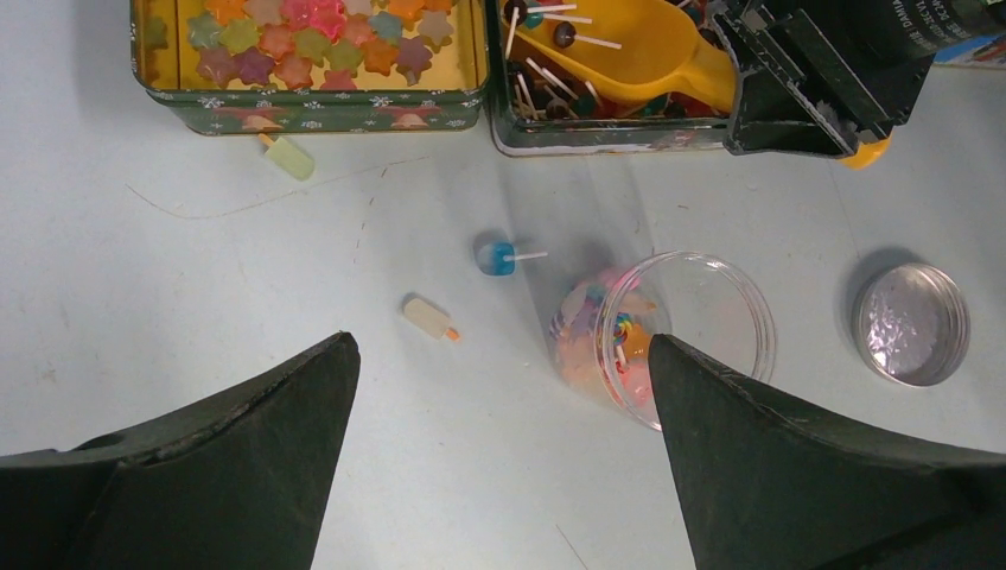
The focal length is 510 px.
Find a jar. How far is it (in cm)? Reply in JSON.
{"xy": [682, 296], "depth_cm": 33.3}
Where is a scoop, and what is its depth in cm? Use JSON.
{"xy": [664, 62], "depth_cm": 28.1}
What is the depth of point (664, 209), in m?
0.335
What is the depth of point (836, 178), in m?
0.360
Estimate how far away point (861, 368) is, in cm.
35.3
